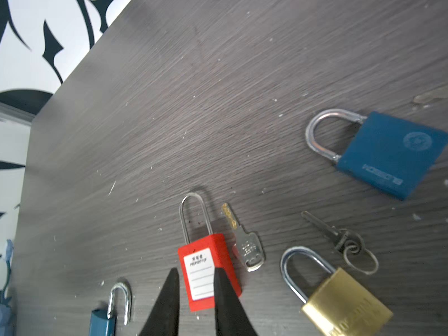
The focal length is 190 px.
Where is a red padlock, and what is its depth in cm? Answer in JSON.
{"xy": [204, 254], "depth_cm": 14.8}
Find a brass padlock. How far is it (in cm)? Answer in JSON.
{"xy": [342, 308], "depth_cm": 10.5}
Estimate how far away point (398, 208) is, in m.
0.107
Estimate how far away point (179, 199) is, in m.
0.200
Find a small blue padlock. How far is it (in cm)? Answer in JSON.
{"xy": [391, 153], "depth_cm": 10.2}
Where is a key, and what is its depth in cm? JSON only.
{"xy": [247, 250], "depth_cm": 14.9}
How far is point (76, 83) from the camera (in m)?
0.443
